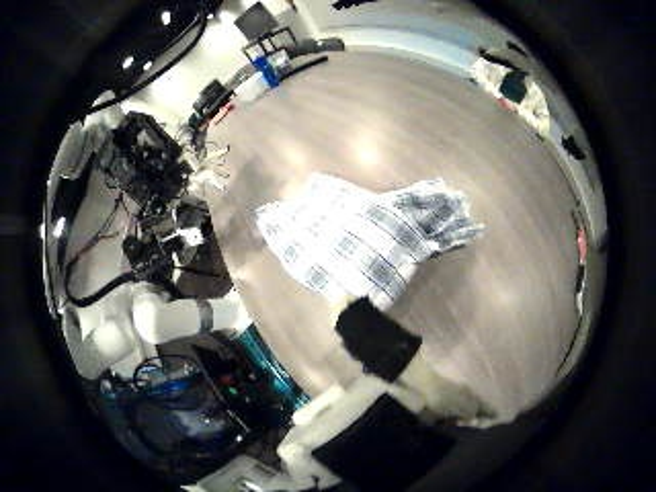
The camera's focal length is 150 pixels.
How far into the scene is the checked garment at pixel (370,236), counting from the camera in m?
0.218m.
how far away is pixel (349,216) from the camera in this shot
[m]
0.241m.
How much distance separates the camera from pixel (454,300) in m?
0.211m.
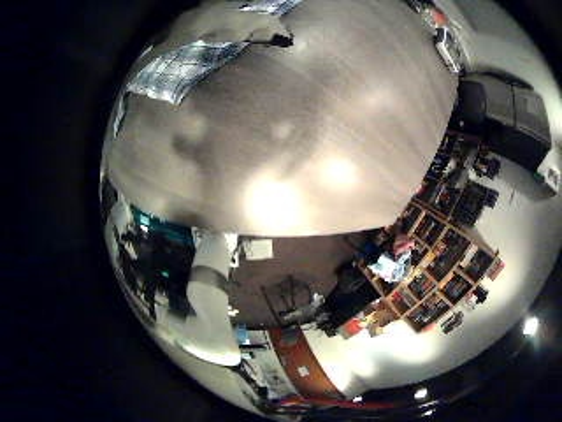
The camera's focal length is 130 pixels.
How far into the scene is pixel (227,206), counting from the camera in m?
0.192m.
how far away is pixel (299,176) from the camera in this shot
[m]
0.237m.
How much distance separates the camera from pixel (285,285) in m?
1.525m.
